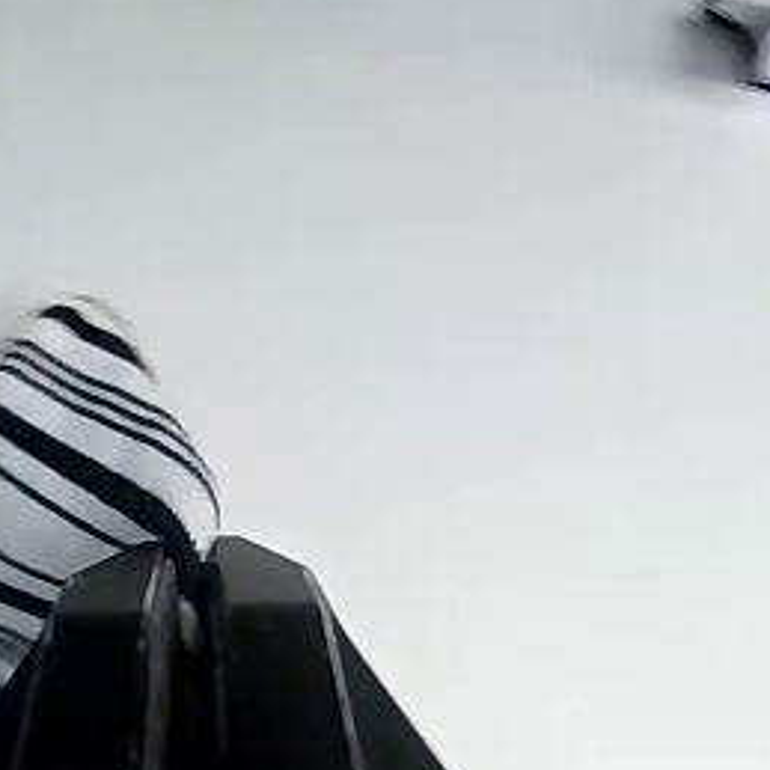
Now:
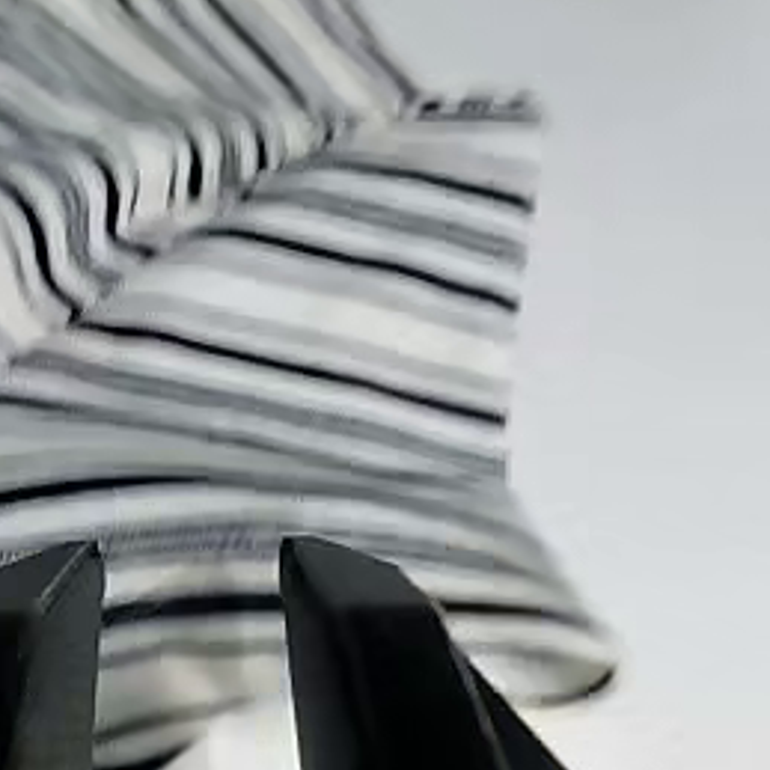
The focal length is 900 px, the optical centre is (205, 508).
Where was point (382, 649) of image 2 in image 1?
on the gripper
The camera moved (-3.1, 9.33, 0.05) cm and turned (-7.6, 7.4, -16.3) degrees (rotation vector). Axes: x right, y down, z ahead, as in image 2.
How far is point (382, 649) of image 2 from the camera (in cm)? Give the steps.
Same point in image 1: it moves with the camera, so can't triangulate
Estimated depth ≈ 7.3 cm
